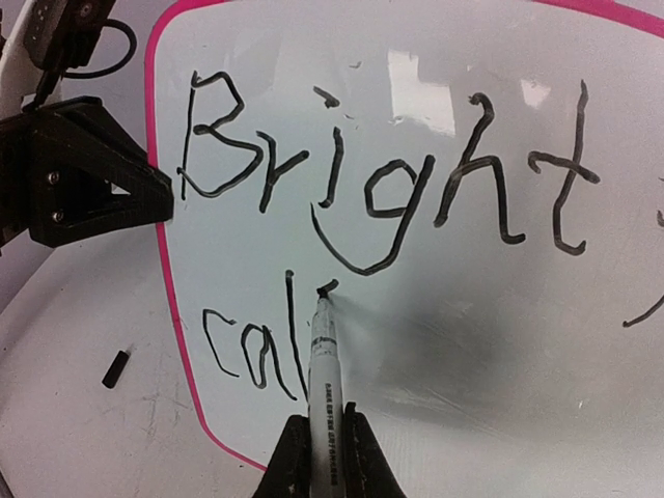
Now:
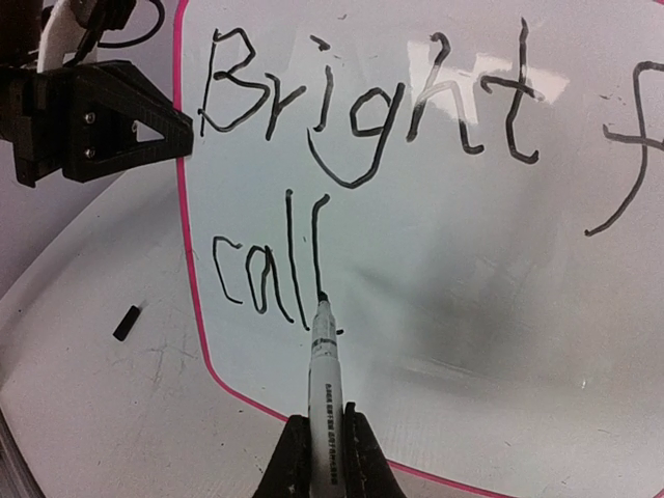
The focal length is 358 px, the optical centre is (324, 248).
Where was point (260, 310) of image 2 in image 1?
[259, 385]
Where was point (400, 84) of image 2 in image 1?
[430, 157]
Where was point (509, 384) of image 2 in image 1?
[527, 459]
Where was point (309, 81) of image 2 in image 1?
[313, 145]
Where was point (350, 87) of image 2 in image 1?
[365, 156]
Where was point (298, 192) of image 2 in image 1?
[300, 274]
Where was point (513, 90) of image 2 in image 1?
[564, 171]
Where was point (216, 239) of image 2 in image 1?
[206, 311]
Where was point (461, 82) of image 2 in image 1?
[504, 158]
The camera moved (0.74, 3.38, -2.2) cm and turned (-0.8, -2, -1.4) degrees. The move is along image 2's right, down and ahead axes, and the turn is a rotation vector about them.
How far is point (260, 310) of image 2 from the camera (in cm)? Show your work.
In image 1: (259, 385)
Lens distortion: too large to triangulate
Depth by eye ≈ 20.4 cm
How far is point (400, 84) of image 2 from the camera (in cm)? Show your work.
In image 1: (430, 157)
Lens distortion: too large to triangulate
Depth by eye ≈ 12.4 cm
